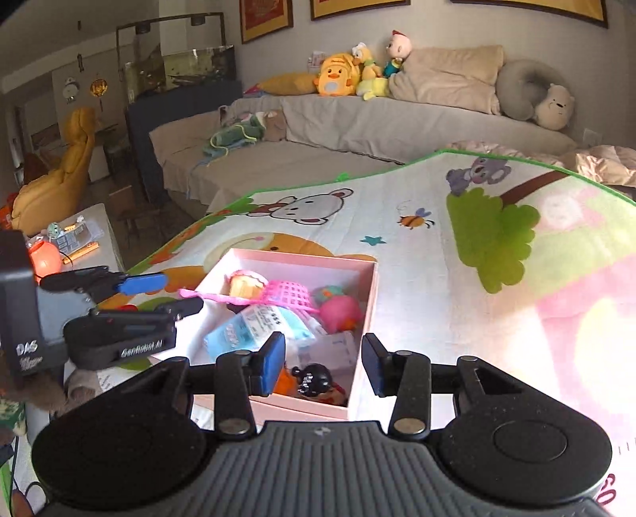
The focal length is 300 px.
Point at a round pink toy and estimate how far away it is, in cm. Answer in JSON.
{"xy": [341, 313], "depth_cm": 32.9}
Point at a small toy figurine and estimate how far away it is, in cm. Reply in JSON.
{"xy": [398, 49], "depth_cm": 103.5}
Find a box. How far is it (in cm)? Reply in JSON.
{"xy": [356, 277], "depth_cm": 35.9}
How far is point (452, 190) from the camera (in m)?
0.554
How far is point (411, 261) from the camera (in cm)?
46.2
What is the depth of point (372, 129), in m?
1.194
